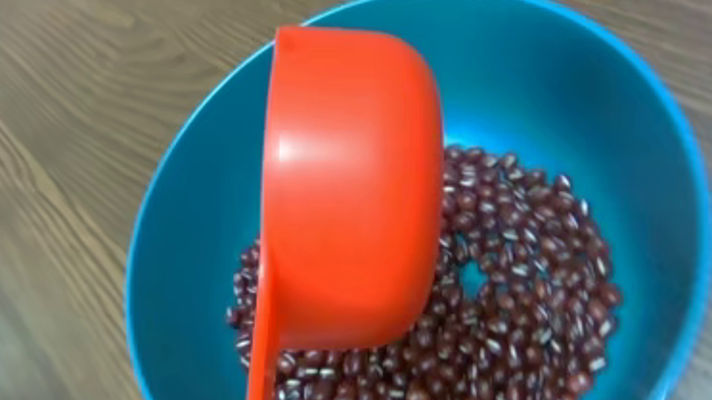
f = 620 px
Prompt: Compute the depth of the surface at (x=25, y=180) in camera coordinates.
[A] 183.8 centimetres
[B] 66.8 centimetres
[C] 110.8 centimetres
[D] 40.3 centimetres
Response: D

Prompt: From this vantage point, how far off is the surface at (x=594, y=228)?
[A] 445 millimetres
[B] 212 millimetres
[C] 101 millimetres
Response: B

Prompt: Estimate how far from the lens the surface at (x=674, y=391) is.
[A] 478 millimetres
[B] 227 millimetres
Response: B

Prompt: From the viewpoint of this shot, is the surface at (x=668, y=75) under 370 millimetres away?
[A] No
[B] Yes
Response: B

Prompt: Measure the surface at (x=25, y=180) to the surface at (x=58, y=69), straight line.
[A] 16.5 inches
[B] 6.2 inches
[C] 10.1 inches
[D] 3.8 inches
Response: D

